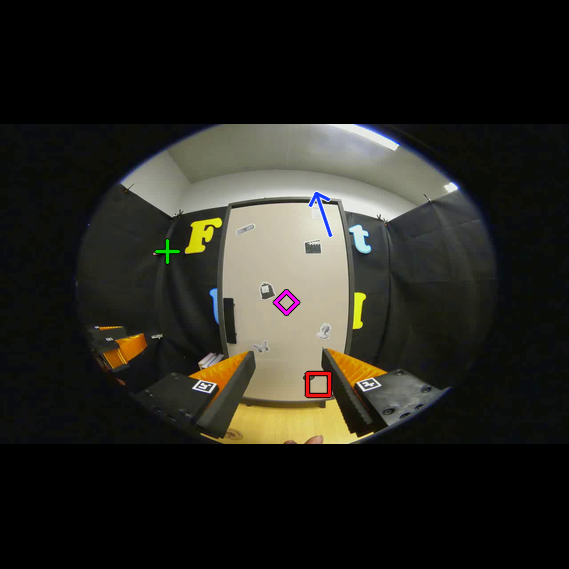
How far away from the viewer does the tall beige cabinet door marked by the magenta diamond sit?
35.5 centimeters
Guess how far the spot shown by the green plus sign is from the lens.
75.7 centimeters
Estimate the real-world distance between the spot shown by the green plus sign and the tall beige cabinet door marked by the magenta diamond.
102.0 centimeters
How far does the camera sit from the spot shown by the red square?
35.5 centimeters
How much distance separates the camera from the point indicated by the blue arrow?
103.3 centimeters
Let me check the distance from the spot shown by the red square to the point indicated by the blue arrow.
152.3 centimeters
